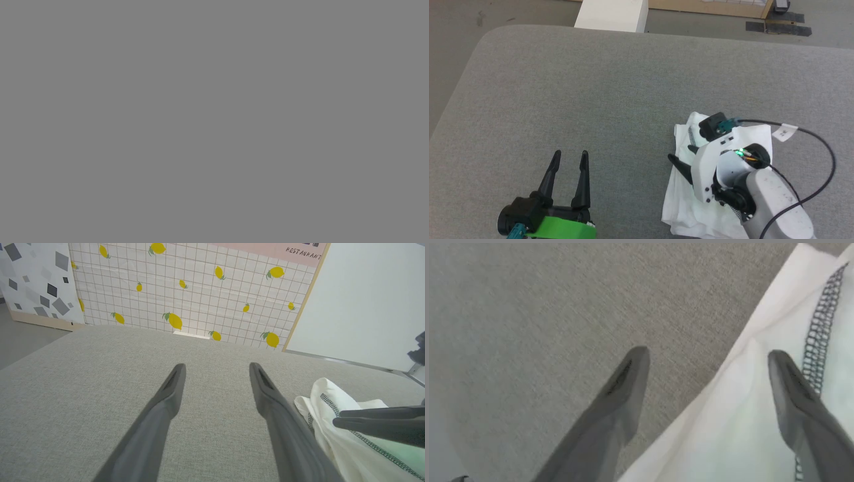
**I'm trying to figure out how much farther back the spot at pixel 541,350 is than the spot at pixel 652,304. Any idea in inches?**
1.2 inches.

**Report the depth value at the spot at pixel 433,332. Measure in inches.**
9.9 inches.

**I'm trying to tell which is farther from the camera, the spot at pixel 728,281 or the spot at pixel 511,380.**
The spot at pixel 511,380.

